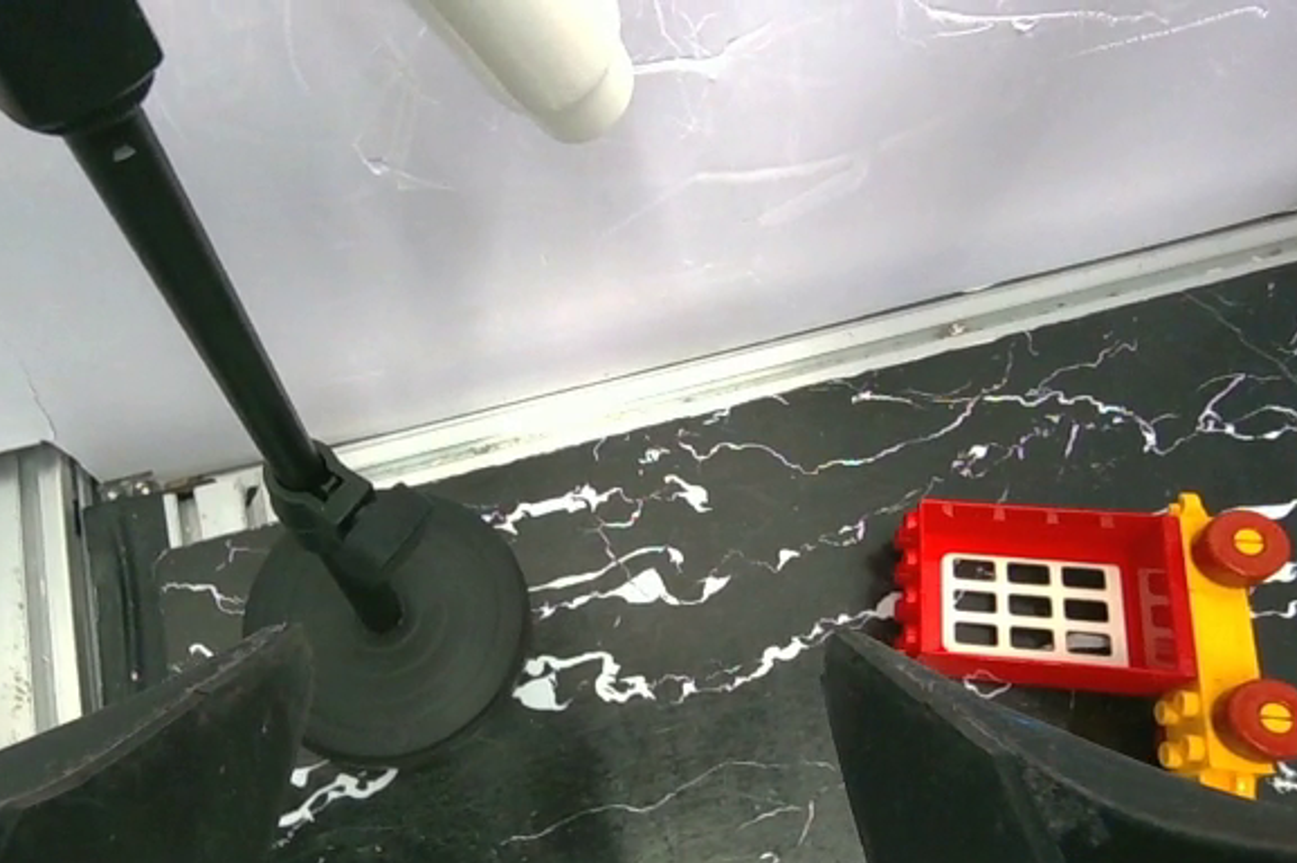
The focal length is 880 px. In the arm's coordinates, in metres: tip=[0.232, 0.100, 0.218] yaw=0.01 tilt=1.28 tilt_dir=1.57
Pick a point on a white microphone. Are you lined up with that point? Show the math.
White microphone: at (551, 57)
Going straight down, the gripper lands at: (553, 806)
Offset right in the picture ≈ -0.004 m
Offset up in the picture ≈ 0.106 m
Picture right, in the arm's axes = (cos(yaw), sin(yaw)) = (cos(0.01), sin(0.01)) = (1.000, 0.010)
Picture up, in the arm's axes = (-sin(yaw), cos(yaw)) = (-0.010, 1.000)
Move = offset right × picture right + offset up × picture up = -0.004 × (1.000, 0.010) + 0.106 × (-0.010, 1.000) = (-0.005, 0.106) m
New position = tip + move = (0.232, 0.100) + (-0.005, 0.106) = (0.227, 0.206) m
Distance to move = √((-0.005)² + 0.106²) = 0.106 m
Lined up (within 0.02 m)? 0.106 ≥ 0.02, so no
